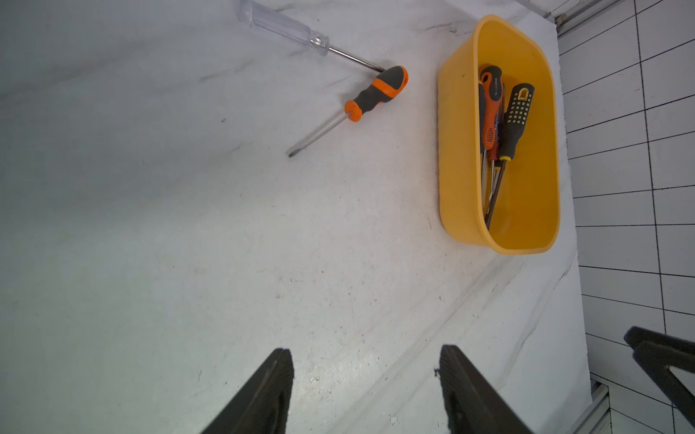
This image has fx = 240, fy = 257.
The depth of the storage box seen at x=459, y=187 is 25.6 cm.
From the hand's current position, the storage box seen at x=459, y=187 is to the right.
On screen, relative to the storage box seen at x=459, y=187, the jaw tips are lower.
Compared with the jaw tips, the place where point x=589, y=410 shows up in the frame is lower.
